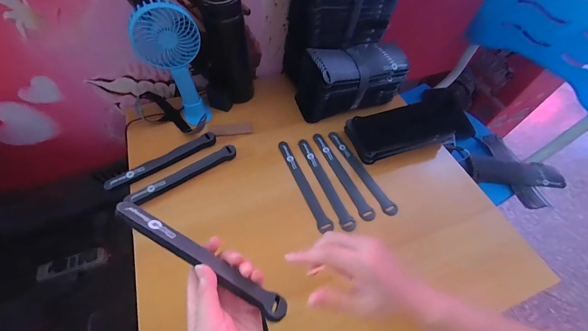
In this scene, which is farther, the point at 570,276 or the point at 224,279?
the point at 570,276

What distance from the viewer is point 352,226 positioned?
0.438 metres

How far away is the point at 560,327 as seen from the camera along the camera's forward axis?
964 millimetres

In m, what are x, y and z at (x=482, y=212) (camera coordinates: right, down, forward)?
(0.366, 0.091, 0.500)

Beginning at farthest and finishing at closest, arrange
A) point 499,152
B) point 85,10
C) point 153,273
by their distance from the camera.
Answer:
point 499,152 → point 85,10 → point 153,273

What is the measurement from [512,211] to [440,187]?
0.904m

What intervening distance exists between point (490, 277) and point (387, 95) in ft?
1.425

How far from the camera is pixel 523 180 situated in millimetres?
636

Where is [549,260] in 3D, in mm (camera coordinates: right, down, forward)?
(1079, 399, 1091)

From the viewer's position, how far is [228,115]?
0.575 m

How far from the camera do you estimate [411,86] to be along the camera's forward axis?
119.2cm

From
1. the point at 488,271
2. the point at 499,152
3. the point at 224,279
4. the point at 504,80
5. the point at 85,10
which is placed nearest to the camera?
the point at 224,279

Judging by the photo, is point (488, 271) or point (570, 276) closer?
point (488, 271)

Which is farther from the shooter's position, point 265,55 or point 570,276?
point 570,276

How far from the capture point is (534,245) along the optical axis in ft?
3.684

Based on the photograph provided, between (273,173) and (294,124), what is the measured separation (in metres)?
0.133

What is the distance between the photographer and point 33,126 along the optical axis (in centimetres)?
56.1

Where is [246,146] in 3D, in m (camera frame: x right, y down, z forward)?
(-0.096, -0.039, 0.521)

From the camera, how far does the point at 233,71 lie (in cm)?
53.6

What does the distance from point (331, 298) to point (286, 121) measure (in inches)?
15.73

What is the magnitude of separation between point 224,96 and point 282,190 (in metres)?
0.255

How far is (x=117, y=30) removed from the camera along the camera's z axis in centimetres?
47.9

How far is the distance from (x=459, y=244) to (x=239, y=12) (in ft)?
2.124
